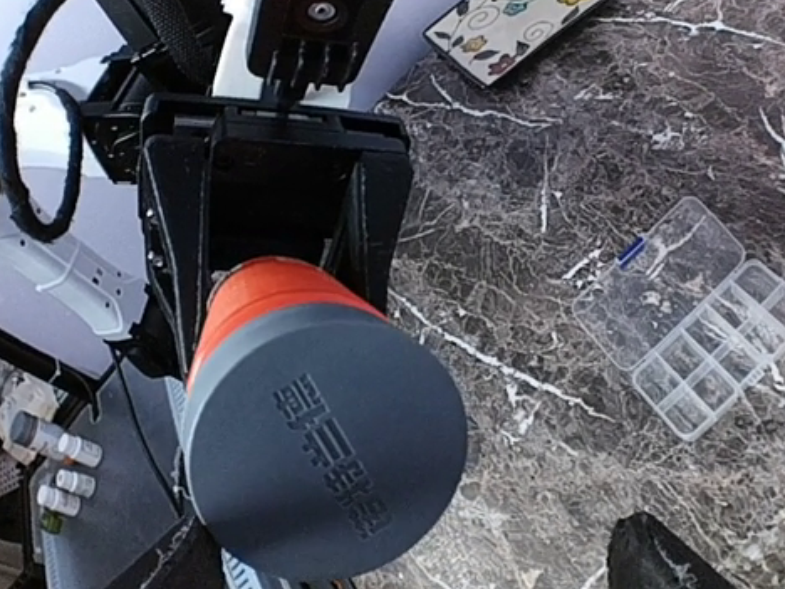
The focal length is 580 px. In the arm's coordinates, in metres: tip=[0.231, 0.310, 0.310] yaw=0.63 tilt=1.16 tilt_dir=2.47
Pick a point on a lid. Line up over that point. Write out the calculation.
Lid: at (681, 260)
Going straight down, the gripper lands at: (432, 553)
Error right in the image ≈ 0.057 m
Error up in the image ≈ 0.231 m
Image right, in the arm's axes = (cos(yaw), sin(yaw)) = (cos(0.63), sin(0.63)) = (0.808, 0.589)
Image up, in the arm's axes = (-sin(yaw), cos(yaw)) = (-0.589, 0.808)
Move = error right × image right + error up × image up = 0.057 × (0.808, 0.589) + 0.231 × (-0.589, 0.808) = (-0.090, 0.220) m
Target = tip + move = (0.231, 0.310) + (-0.090, 0.220) = (0.141, 0.530) m
Distance to move = √((-0.090)² + 0.220²) = 0.238 m
Already lined up (within 0.02 m)? 0.238 ≥ 0.02, so no
